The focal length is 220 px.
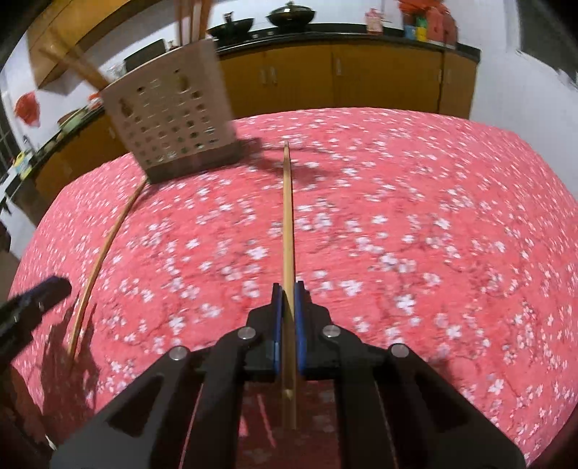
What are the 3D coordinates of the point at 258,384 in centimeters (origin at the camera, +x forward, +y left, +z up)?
(10.0, 1.6, -8.1)

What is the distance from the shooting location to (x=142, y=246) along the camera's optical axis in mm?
175

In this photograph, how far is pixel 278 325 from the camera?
8.0 centimetres

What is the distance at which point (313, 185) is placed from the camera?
7.59 inches

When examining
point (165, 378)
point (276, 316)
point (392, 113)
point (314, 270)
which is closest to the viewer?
point (165, 378)

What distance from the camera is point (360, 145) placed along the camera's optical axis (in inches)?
9.11

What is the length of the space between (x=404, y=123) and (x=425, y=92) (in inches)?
53.96

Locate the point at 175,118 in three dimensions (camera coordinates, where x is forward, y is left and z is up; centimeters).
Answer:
(18.4, 11.6, 12.0)

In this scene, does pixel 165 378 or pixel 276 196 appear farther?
pixel 276 196

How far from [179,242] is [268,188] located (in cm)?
9.3

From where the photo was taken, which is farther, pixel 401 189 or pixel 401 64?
pixel 401 64

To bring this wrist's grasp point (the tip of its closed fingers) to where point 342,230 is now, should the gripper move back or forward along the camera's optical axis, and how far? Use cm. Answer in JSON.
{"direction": "forward", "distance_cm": 2.8}

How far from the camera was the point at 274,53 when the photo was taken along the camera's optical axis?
3.015 feet

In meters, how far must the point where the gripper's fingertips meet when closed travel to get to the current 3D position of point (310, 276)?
0.02

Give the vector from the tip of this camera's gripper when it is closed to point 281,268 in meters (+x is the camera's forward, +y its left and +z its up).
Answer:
(0.015, 0.005, 0.015)

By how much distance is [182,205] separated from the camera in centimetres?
20.3

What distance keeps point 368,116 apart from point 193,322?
33.9 cm

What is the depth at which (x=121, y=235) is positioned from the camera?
192mm

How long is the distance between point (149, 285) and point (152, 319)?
0.03 m

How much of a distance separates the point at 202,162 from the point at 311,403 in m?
0.25

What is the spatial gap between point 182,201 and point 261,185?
0.08m

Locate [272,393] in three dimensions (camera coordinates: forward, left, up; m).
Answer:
(0.096, 0.008, -0.083)

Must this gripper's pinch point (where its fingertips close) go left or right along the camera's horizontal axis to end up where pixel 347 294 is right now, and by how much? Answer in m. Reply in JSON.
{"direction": "right", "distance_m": 0.034}

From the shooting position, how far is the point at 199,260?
0.515 feet

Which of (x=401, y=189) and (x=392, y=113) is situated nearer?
(x=401, y=189)

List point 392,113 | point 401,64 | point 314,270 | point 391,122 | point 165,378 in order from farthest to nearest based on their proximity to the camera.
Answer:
point 401,64 → point 392,113 → point 391,122 → point 314,270 → point 165,378

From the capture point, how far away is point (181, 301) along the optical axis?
0.449ft
